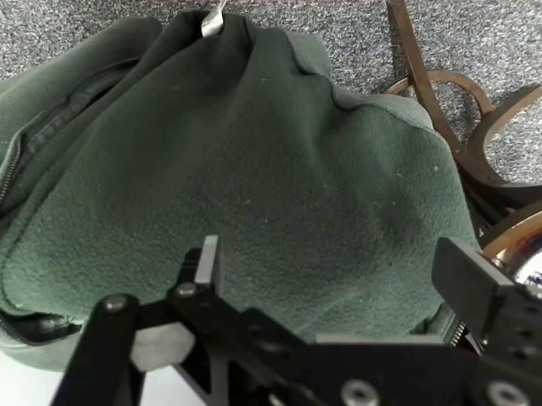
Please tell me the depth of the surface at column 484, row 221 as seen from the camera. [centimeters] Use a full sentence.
The surface at column 484, row 221 lies at roughly 57.6 cm from the camera.
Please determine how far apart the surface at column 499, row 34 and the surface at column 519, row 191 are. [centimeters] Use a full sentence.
As the crow flies, the surface at column 499, row 34 to the surface at column 519, row 191 is 52.1 cm.
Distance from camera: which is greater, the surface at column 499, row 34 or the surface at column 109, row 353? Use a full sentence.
Measured from the camera, the farther of the surface at column 499, row 34 and the surface at column 109, row 353 is the surface at column 499, row 34.
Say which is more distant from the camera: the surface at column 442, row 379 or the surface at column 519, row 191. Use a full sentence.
Between the surface at column 442, row 379 and the surface at column 519, row 191, the one lying at greater depth is the surface at column 519, row 191.
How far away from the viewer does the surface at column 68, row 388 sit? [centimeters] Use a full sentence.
The camera sees the surface at column 68, row 388 at a depth of 7.8 cm.
